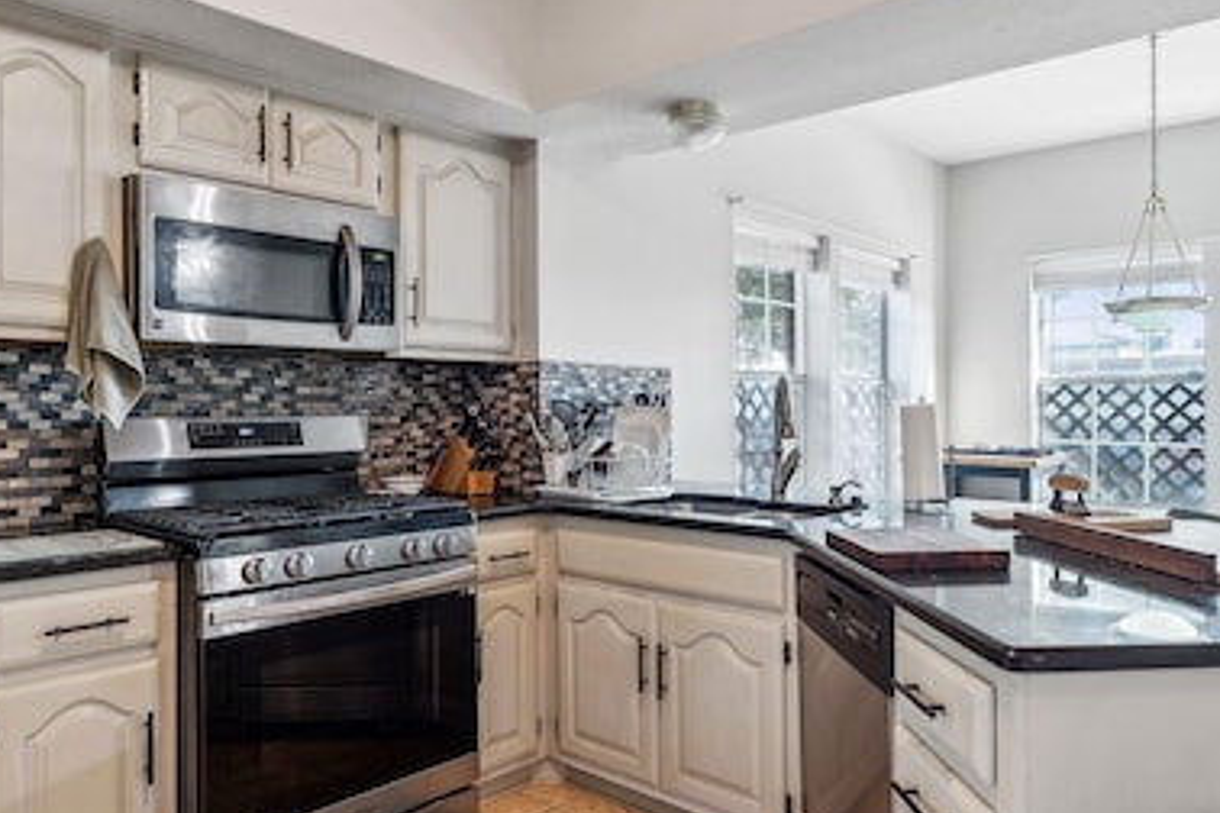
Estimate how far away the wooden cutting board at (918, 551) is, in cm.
174.4
